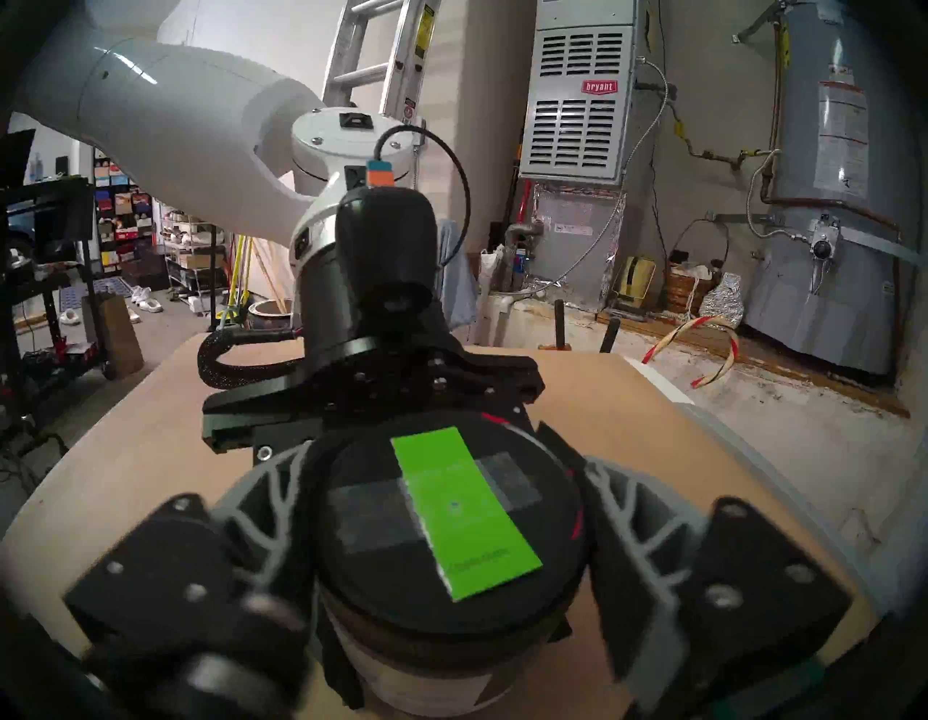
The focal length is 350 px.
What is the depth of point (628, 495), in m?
0.079
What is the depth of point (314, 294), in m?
0.161
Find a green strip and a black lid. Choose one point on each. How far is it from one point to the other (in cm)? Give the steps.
Green strip: at (481, 551), depth ~ 7.6 cm
Black lid: at (378, 566), depth ~ 7.2 cm
Gap across the image ~ 2.3 cm
Depth gap = 7.6 - 7.2 = 0.4 cm
Total distance = sqrt(gap across the image**2 + depth gap**2) = sqrt(2.3**2 + 0.4**2) = 2.3 cm
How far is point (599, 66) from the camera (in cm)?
98.5
